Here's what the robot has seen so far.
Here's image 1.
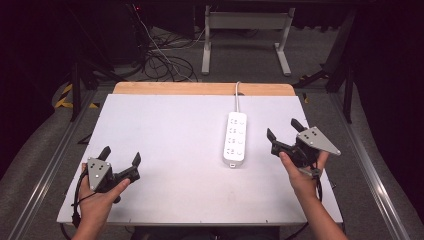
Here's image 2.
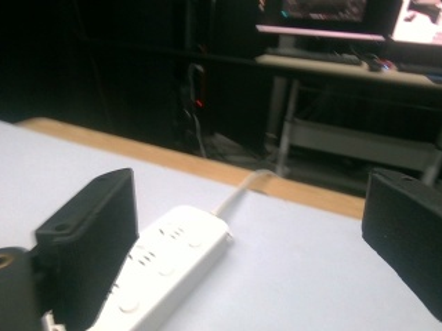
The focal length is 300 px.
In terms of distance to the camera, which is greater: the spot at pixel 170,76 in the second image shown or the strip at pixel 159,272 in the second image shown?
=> the spot at pixel 170,76 in the second image shown
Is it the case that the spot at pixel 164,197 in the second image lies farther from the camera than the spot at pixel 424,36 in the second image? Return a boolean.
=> false
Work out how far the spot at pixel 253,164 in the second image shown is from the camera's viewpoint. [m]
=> about 2.08 m
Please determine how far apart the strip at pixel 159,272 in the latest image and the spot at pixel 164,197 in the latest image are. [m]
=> about 0.16 m
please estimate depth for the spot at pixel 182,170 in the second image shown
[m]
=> about 0.52 m
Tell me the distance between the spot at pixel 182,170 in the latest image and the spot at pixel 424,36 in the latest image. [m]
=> about 1.37 m
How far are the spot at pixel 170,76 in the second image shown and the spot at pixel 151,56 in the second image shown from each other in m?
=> about 0.33 m
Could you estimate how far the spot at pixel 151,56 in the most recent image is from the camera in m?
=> about 1.30 m
